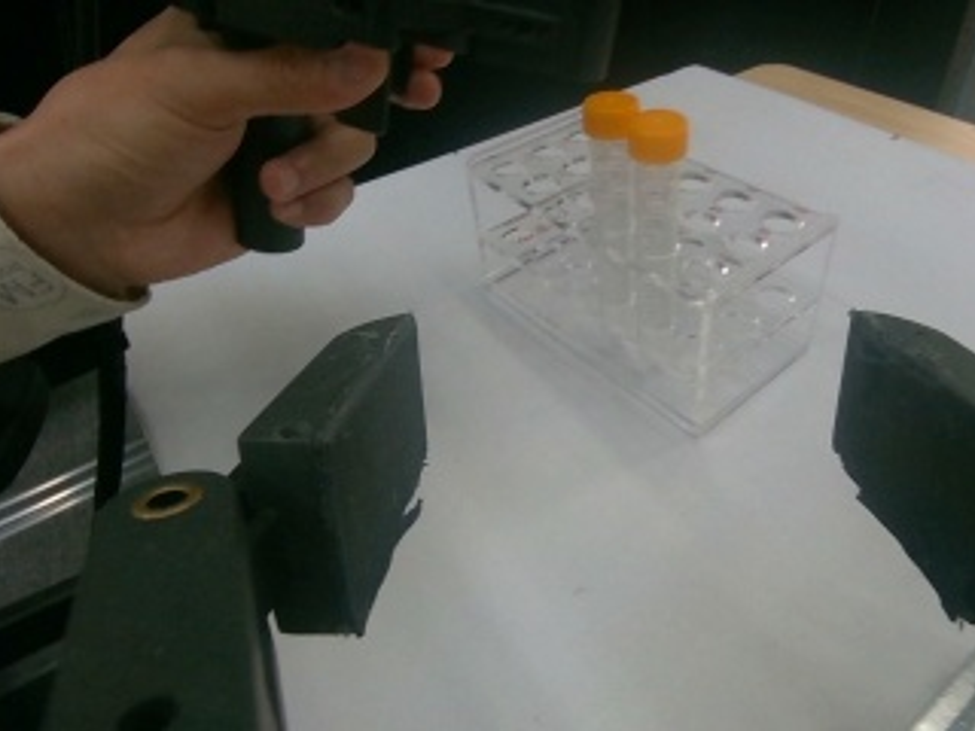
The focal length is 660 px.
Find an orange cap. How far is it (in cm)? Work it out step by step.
Position in the image: (659, 129)
Edge pixels: (629, 137), (687, 137)
Apparent size = 687 - 629 = 58 px
Physical size ≈ 1.9 cm
Distance = focal length · physical size / apparent size = 660 · 1.9 / 58 = 21.6 cm
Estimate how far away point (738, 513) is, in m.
0.253
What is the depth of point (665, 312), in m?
0.269
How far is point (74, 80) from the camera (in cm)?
20.1
